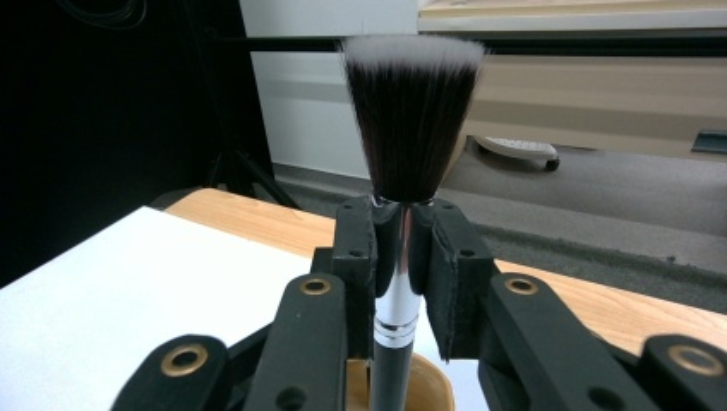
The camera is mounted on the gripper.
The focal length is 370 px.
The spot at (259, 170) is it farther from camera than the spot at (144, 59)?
Yep.

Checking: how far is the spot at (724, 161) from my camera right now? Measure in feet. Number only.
3.6

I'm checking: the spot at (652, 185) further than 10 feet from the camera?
Nope.

